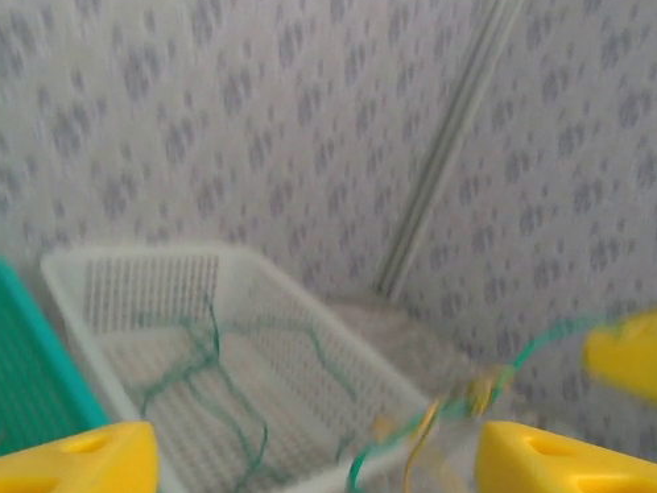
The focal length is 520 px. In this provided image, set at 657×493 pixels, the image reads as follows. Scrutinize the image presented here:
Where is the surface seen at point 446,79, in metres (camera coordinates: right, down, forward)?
(0.189, -0.268, 0.842)

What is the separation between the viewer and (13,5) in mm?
402

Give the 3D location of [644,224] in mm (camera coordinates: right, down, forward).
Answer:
(426, -29, 711)

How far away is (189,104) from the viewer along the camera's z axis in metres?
0.549

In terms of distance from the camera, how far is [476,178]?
2.862 ft

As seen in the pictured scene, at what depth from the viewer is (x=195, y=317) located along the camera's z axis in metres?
0.637

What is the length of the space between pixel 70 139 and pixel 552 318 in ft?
2.291

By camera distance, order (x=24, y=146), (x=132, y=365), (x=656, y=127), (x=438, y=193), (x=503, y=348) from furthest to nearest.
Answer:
(x=438, y=193) > (x=503, y=348) > (x=656, y=127) > (x=132, y=365) > (x=24, y=146)

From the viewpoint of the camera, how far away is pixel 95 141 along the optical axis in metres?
0.497

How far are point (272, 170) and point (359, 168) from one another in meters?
0.171

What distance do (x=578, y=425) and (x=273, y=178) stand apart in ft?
1.898

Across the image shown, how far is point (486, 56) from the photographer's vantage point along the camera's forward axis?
2.722 feet

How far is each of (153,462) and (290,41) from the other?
580 mm

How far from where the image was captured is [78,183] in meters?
0.504

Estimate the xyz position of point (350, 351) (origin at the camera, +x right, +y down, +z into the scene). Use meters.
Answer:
(0.022, 0.108, 0.536)

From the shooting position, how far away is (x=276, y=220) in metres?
0.725

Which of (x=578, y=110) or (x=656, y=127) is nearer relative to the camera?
(x=656, y=127)

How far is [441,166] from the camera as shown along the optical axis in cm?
89.5

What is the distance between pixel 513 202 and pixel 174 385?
584 millimetres

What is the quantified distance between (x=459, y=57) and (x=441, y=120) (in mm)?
102

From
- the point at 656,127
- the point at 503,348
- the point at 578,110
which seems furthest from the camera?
the point at 503,348

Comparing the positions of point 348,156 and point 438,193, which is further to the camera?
point 438,193
